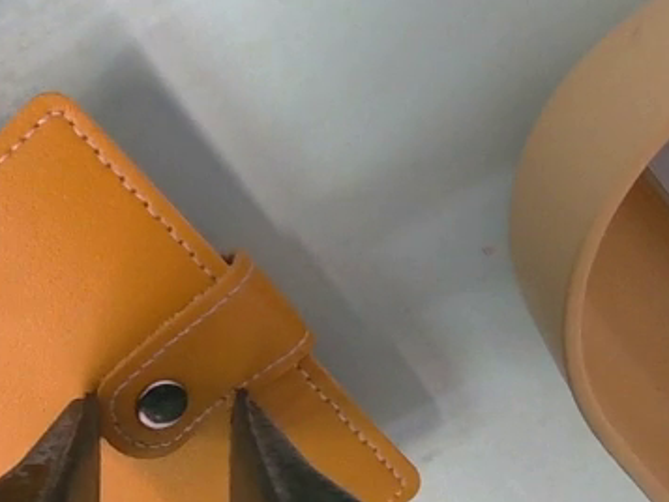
camera-to-point at (613, 257) distance:
0.155 m
camera range gap the point at (576, 463) over the point at (606, 154):
0.066 m
the point at (641, 311)/the point at (148, 313) closer to camera:
the point at (148, 313)
